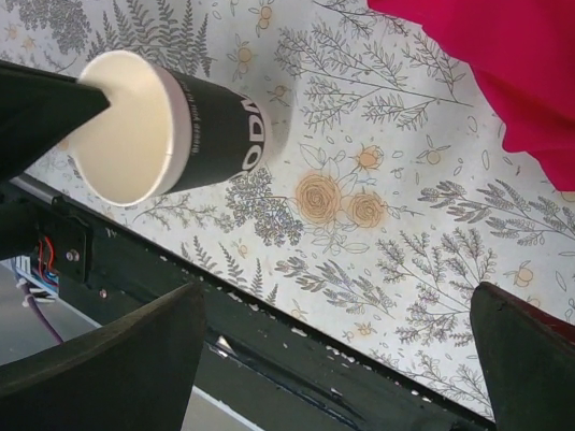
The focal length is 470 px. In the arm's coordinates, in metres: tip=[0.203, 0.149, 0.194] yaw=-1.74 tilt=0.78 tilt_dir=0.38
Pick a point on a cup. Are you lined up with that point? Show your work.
Cup: pixel (178, 135)
Going straight down, the gripper lands at: (470, 200)
Offset right in the picture ≈ -0.127 m
Offset up in the picture ≈ 0.046 m
Picture right, in the arm's axes = (cos(yaw), sin(yaw)) = (cos(-1.74), sin(-1.74)) = (-0.168, -0.986)
Picture up, in the arm's axes = (-sin(yaw), cos(yaw)) = (0.986, -0.168)
Move = offset right × picture right + offset up × picture up = -0.127 × (-0.168, -0.986) + 0.046 × (0.986, -0.168) = (0.067, 0.117) m
Goal = tip + move = (0.203, 0.149) + (0.067, 0.117) = (0.270, 0.266) m
Distance to move = √(0.067² + 0.117²) = 0.135 m
Lined up (within 0.02 m)? 0.135 ≥ 0.02, so no
